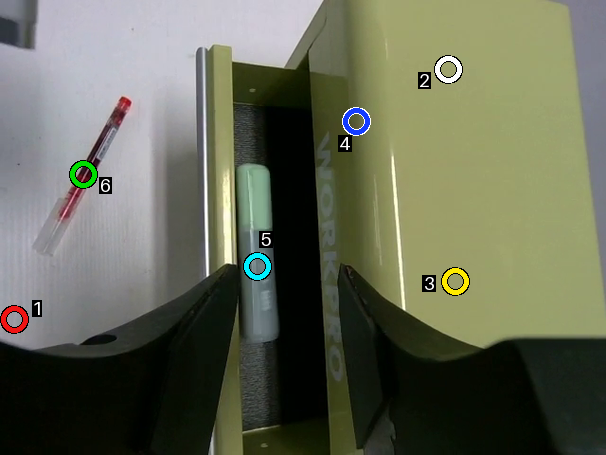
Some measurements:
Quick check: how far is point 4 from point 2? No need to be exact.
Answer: 5 centimeters
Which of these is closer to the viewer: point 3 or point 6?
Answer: point 3
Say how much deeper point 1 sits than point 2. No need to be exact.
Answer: 10 centimeters
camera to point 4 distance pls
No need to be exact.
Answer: 17 centimeters
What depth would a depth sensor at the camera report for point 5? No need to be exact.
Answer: 23 centimeters
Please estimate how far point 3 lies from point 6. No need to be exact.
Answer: 29 centimeters
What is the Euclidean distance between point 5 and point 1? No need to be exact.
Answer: 20 centimeters
